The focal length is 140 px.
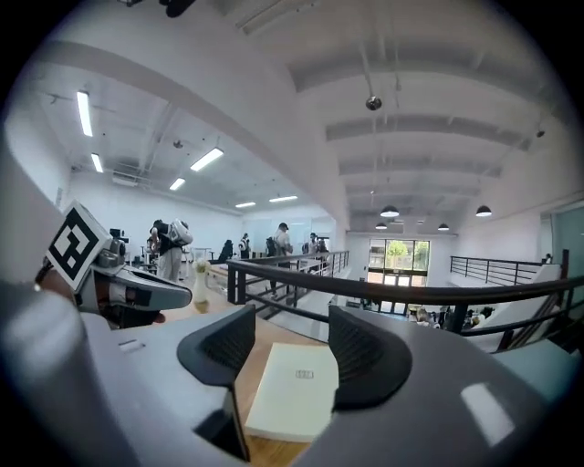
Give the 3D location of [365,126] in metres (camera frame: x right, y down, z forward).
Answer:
(1.580, -2.363, 2.306)

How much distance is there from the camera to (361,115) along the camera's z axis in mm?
2028

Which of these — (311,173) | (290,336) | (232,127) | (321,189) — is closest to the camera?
(290,336)

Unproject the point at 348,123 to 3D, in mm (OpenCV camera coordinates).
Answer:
(1185, -2380, 2332)

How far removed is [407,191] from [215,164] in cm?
667.9

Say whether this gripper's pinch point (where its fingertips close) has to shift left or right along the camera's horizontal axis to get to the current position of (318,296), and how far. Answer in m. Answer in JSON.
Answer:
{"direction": "right", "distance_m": 0.589}

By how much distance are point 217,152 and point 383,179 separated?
187.26 inches

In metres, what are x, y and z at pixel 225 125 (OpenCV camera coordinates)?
(-0.579, -0.964, 0.945)

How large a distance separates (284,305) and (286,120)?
6.828 ft

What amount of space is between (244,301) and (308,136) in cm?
261.1

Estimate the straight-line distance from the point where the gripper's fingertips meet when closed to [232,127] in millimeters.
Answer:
1436

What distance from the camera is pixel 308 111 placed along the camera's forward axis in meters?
2.010

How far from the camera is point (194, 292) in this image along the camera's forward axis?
767 millimetres

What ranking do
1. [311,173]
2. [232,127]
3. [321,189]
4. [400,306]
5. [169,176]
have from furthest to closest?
1. [400,306]
2. [169,176]
3. [321,189]
4. [311,173]
5. [232,127]

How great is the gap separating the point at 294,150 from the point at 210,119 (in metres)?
1.167

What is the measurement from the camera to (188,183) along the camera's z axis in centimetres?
474.9

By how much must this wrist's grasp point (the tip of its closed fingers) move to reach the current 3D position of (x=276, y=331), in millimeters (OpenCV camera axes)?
(-68, 422, 493)

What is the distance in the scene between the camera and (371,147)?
2.825m

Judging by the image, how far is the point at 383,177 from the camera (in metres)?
3.793

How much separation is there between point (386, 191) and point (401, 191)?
53.7 cm

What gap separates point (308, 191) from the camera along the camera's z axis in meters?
2.449

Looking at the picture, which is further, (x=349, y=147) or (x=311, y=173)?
(x=349, y=147)

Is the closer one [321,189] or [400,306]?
[321,189]

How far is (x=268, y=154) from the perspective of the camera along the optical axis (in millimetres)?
1410

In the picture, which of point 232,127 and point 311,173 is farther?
point 311,173

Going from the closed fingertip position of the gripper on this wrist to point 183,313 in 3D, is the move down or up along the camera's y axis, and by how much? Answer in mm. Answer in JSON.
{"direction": "down", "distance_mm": 392}

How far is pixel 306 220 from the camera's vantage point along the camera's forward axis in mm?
5861
